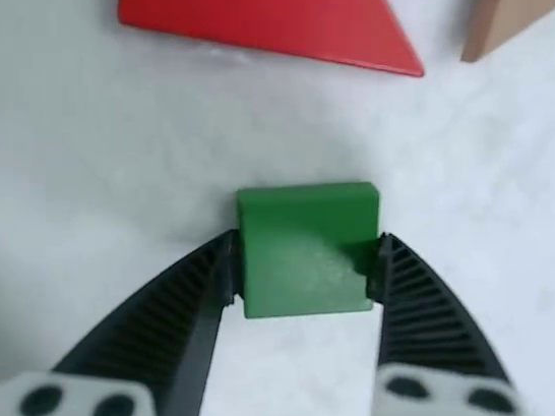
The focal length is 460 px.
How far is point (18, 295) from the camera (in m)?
0.122
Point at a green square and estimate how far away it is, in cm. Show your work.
Position in the image: (308, 236)
Endpoints: (244, 254), (375, 245)
Size in pixels = sqrt((375 - 244)^2 + (254 - 245)^2) = 131 px
True size: about 3.3 cm
Depth = focal length * true size / size in pixels = 460 * 3.3 / 131 = 11.6 cm
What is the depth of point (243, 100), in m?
0.108
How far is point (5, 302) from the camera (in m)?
0.122
